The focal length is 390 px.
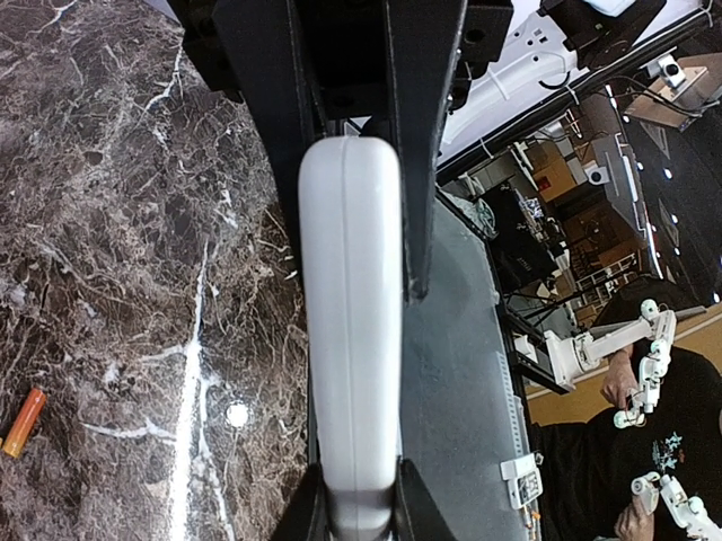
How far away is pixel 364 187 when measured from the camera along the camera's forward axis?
0.201 feet

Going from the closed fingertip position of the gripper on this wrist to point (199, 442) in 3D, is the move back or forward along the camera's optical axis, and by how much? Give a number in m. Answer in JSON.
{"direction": "forward", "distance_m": 0.143}

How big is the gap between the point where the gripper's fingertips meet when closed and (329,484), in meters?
0.018

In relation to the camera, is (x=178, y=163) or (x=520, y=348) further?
(x=520, y=348)

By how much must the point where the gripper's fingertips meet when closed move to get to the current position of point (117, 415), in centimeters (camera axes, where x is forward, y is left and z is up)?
(11.0, 15.0, -3.6)

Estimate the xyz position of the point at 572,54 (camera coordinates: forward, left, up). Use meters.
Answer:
(0.301, -0.221, 0.217)

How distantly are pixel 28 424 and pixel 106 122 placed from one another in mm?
256

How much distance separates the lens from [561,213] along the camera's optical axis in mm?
4053

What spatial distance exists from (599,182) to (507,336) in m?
0.399

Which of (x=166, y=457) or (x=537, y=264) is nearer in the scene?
(x=166, y=457)

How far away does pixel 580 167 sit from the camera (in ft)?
2.339

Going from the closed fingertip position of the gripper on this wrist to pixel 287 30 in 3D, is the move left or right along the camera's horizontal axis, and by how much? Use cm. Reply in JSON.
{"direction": "left", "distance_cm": 1.7}

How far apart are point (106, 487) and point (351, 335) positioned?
0.707 ft

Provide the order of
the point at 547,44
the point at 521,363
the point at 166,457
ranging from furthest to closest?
the point at 521,363, the point at 547,44, the point at 166,457

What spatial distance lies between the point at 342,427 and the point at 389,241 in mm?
39

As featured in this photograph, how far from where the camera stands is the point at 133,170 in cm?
28.6

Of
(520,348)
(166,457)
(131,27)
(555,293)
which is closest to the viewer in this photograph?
(166,457)

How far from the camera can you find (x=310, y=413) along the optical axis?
12.65 inches

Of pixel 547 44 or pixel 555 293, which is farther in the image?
pixel 555 293

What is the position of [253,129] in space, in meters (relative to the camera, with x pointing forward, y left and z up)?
(0.435, 0.119, 0.172)

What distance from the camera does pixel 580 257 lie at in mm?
4112

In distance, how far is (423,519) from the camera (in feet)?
0.209

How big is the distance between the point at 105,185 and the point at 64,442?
0.195m

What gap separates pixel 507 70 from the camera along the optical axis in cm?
33.9

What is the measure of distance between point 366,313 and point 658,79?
81.3 cm

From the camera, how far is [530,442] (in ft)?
2.165

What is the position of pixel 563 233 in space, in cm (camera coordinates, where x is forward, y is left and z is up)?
(380.6, -232.3, 41.7)
